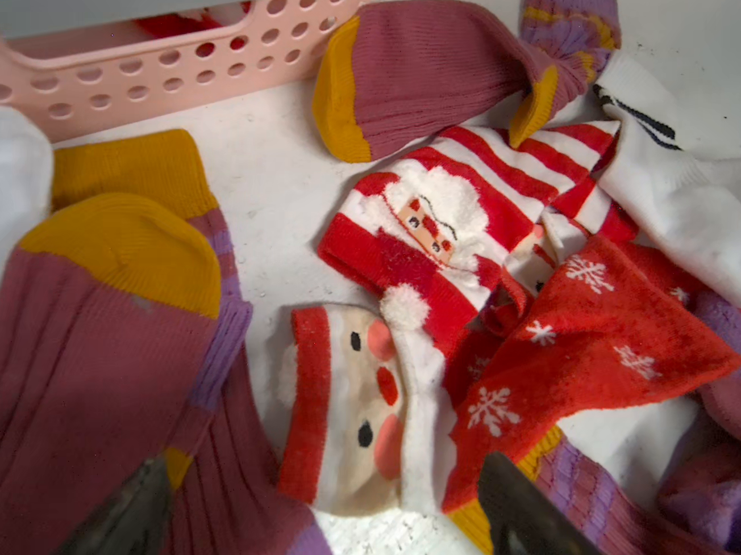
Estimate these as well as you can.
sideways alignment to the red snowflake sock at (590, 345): 112 mm right
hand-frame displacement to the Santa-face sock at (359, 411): 16 mm right / 32 mm down / 46 mm forward
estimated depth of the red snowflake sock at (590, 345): 158 mm
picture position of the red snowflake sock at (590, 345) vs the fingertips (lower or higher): higher
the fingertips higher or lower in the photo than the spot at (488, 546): higher
